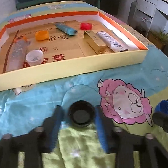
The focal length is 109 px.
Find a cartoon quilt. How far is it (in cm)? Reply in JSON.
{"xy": [37, 104], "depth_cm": 12.9}
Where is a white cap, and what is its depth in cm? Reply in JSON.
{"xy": [34, 57], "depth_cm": 16.8}
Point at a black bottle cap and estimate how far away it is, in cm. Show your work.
Pixel: (81, 116)
Edge pixels: (79, 100), (84, 127)
Size in the image = sqrt((84 - 79)**2 + (127 - 100)**2) = 27 px
Real size ~ 3.0 cm
Distance = focal length * real size / size in the image = 109 * 3.0 / 27 = 12.1 cm
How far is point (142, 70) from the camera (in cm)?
17.6
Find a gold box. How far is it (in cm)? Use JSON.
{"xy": [95, 42], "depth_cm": 19.0}
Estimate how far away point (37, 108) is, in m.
0.126
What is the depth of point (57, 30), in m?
0.257
